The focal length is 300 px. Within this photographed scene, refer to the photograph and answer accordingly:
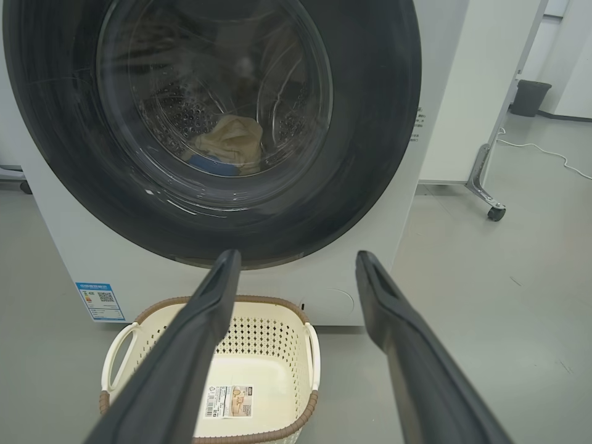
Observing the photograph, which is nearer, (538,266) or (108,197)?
(108,197)

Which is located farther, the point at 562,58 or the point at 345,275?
the point at 562,58

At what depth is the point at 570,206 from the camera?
48.64 inches

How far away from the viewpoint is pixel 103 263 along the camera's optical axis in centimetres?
52.0

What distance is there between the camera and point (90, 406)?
1.658 feet

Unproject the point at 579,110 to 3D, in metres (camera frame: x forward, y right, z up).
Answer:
(2.865, 2.843, 1.124)

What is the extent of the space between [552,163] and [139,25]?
7.025 ft

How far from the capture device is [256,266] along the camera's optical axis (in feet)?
1.518

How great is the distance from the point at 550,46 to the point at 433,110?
3.655 meters

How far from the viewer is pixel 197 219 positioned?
448 millimetres

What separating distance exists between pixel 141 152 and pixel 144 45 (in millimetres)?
142

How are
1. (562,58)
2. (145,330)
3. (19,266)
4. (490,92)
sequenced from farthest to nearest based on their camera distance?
(562,58) > (490,92) > (19,266) > (145,330)

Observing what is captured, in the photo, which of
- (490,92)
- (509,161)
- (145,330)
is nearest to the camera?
(145,330)

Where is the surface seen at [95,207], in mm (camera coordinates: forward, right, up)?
(418, -282, 20)

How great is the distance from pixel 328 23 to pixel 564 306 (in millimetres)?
896

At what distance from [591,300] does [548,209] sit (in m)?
0.554

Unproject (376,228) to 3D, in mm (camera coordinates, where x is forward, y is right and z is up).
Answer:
(496, 132, -11)

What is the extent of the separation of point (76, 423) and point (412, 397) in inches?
25.24

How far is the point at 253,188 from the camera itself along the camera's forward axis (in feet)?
1.558

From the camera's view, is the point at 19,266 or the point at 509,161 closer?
the point at 19,266

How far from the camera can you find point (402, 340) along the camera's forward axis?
0.231ft

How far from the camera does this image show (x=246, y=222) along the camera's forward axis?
0.447 m

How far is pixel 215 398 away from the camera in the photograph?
0.521 metres
